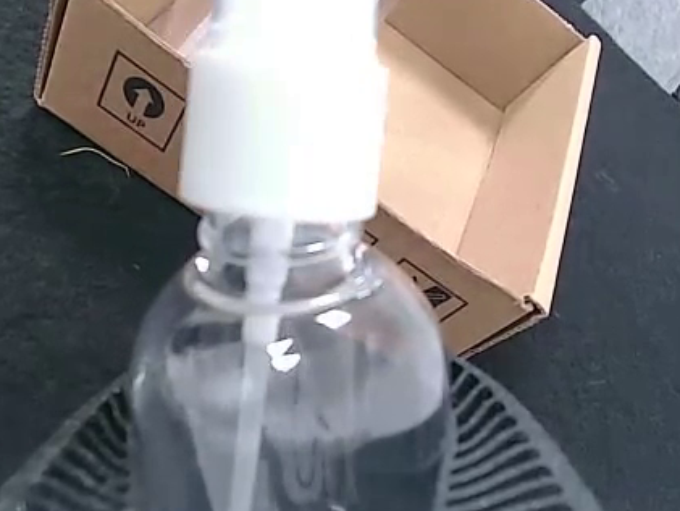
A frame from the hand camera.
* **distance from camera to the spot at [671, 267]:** 13.0 inches
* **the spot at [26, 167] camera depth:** 7.9 inches
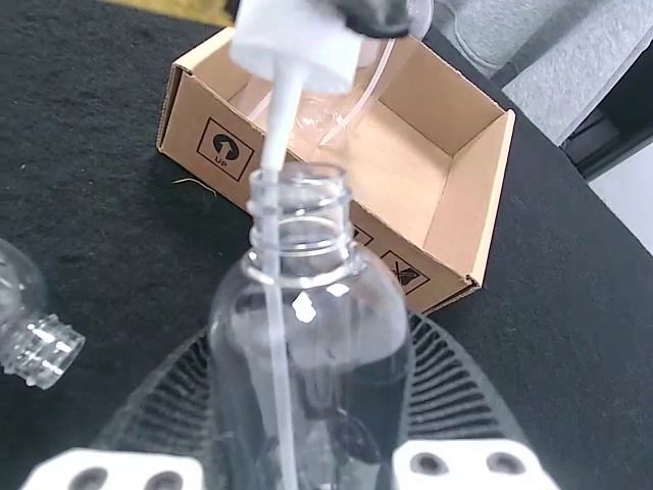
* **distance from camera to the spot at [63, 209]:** 7.3 inches
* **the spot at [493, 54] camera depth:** 19.1 inches
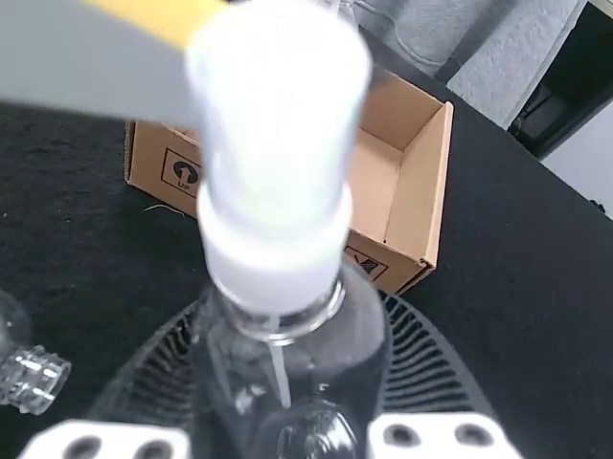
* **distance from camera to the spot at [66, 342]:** 6.8 inches
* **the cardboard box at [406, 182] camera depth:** 11.1 inches
